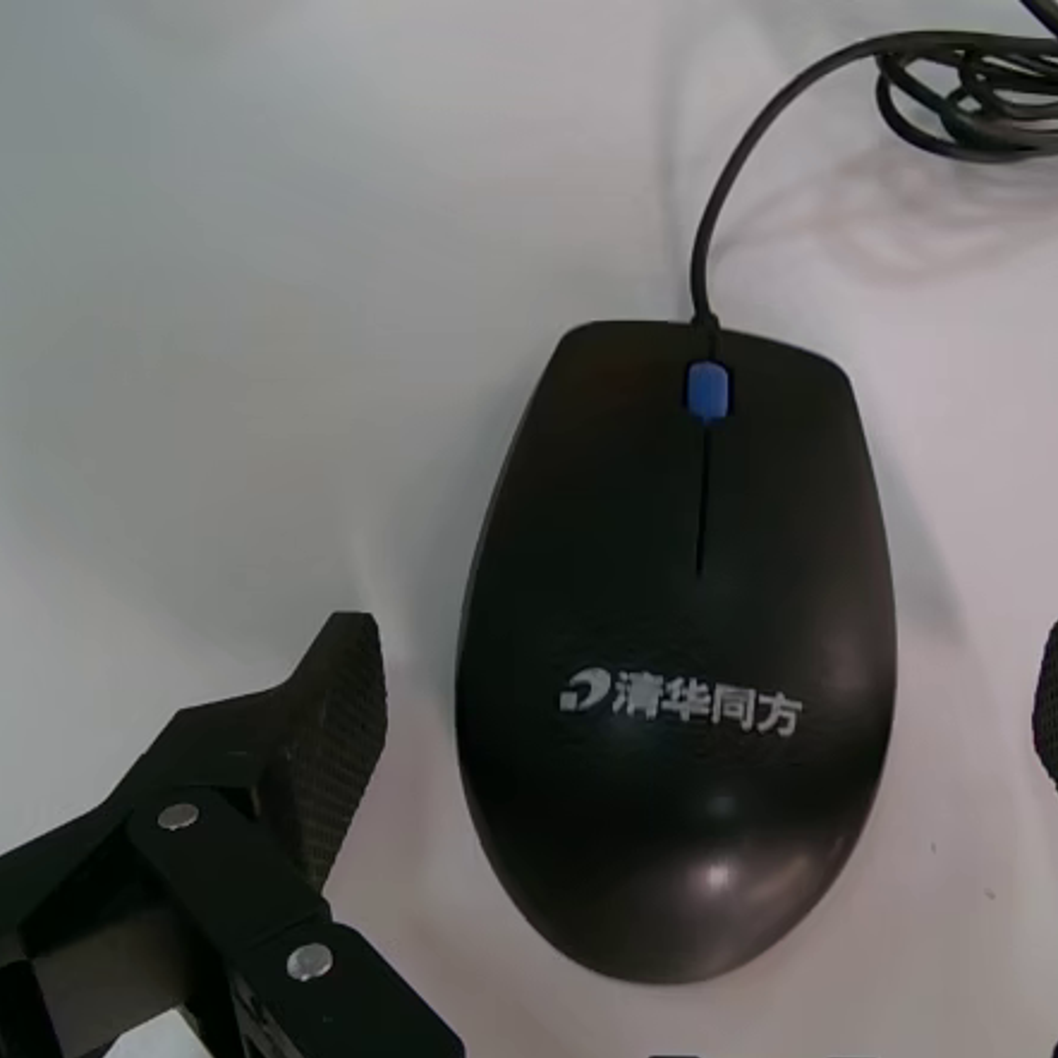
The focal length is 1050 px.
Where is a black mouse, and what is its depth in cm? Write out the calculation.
Location: (680, 592)
Opposite edges: (464, 628), (894, 681)
Span in pixels = √((894 - 464)² + (681 - 628)²) = 433 px
Real span ≈ 6.3 cm
Distance = focal length · real span / span in pixels = 1050 · 6.3 / 433 = 15.3 cm
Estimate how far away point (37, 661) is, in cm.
16.0
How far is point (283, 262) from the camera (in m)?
0.203
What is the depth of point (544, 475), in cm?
16.3
